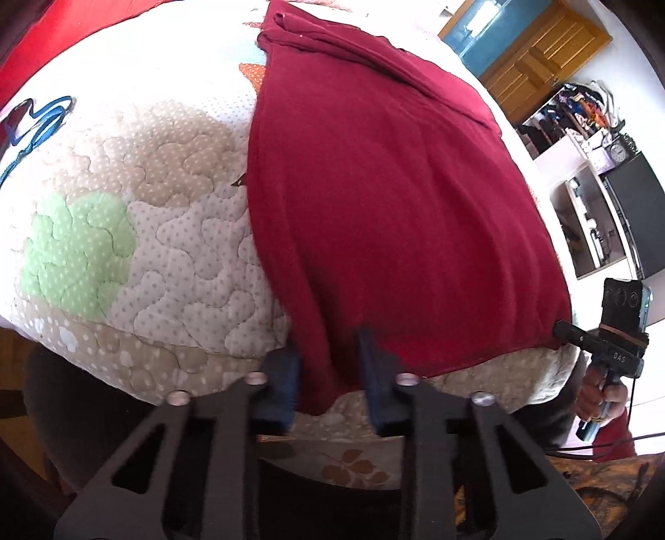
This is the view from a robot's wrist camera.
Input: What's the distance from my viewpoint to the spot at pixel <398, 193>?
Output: about 15.6 cm
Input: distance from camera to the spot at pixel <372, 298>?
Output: about 12.8 cm
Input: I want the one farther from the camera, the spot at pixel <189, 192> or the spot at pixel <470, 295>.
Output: the spot at pixel <470, 295>
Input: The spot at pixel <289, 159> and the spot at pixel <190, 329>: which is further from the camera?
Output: the spot at pixel <289, 159>
